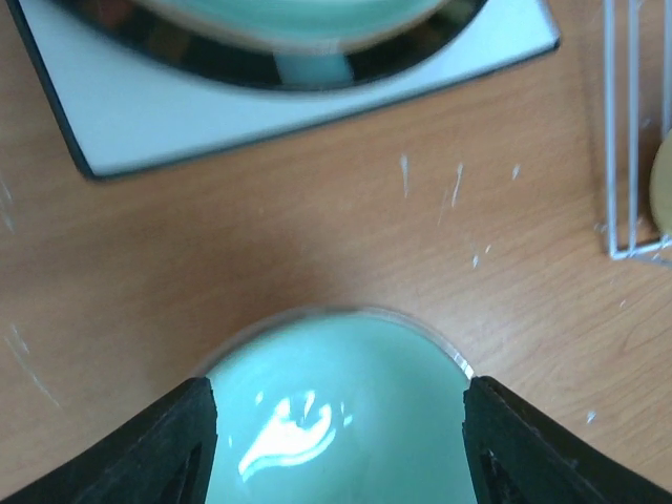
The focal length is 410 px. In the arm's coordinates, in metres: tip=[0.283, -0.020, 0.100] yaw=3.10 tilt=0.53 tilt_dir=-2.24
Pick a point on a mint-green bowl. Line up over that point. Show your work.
Mint-green bowl: pixel (336, 420)
Going straight down, the gripper lands at: (271, 329)
Gap right in the picture ≈ 0.023 m
Gap up in the picture ≈ -0.036 m
Picture right, in the arm's axes = (cos(yaw), sin(yaw)) = (cos(3.10), sin(3.10)) = (-0.999, 0.042)
Picture up, in the arm's axes = (-sin(yaw), cos(yaw)) = (-0.042, -0.999)
Move = gap right × picture right + gap up × picture up = 0.023 × (-0.999, 0.042) + (-0.036) × (-0.042, -0.999) = (-0.021, 0.037) m
Goal = tip + move = (0.283, -0.020) + (-0.021, 0.037) = (0.262, 0.017) m
Length of the move = √((-0.021)² + 0.037²) = 0.043 m
Lined up before moving (within 0.02 m)? 0.043 ≥ 0.02, so no
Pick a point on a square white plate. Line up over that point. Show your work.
Square white plate: pixel (314, 116)
Going straight down, the gripper lands at: (271, 329)
Gap right in the picture ≈ 0.012 m
Gap up in the picture ≈ 0.087 m
Picture right, in the arm's axes = (cos(yaw), sin(yaw)) = (cos(3.10), sin(3.10)) = (-0.999, 0.042)
Picture up, in the arm's axes = (-sin(yaw), cos(yaw)) = (-0.042, -0.999)
Move = gap right × picture right + gap up × picture up = 0.012 × (-0.999, 0.042) + 0.087 × (-0.042, -0.999) = (-0.016, -0.086) m
Goal = tip + move = (0.283, -0.020) + (-0.016, -0.086) = (0.267, -0.106) m
Length of the move = √((-0.016)² + (-0.086)²) = 0.087 m
Lined up before moving (within 0.02 m)? 0.087 ≥ 0.02, so no
